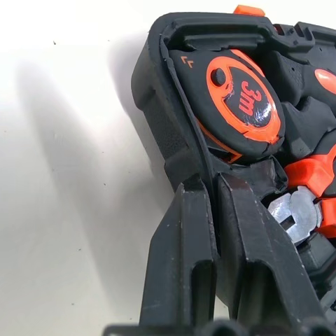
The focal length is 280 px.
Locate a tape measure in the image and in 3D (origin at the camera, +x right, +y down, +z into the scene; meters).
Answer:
(240,104), at (0.032, -0.028, 0.119)

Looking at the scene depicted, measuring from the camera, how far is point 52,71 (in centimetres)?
12.4

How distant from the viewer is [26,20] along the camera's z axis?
12.8 centimetres

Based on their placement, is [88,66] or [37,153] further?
[88,66]

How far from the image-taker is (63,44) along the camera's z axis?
0.430 ft

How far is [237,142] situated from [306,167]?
0.149 ft

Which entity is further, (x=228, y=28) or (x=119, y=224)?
(x=228, y=28)

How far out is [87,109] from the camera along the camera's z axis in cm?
12.5

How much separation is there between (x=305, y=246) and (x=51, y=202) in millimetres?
107

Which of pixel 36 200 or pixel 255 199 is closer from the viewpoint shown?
pixel 255 199

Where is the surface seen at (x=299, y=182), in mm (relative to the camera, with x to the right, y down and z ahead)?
(63, 7, 128)

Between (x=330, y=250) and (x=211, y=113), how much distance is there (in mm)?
86

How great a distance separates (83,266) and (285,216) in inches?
3.28

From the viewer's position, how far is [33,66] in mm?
122

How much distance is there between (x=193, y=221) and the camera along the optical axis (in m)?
0.069

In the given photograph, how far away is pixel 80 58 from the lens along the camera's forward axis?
0.433 feet

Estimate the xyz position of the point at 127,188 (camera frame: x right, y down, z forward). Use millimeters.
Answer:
(-17, 8, 119)

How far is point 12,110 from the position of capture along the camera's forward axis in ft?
0.368
